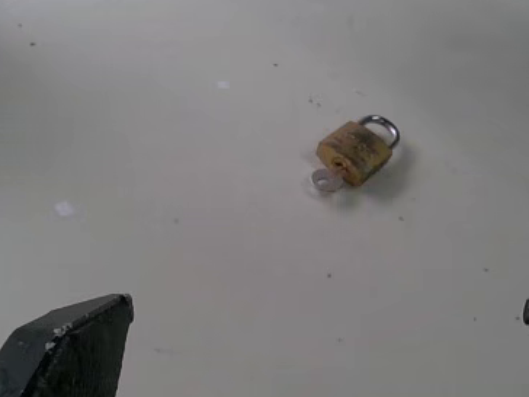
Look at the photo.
### Teleop here, how wide is the brass padlock so I can set the jaws in inches? Just the number.
1.0

### Can you tell how far the brass padlock is from the camera in inches? Just the number.
9.3

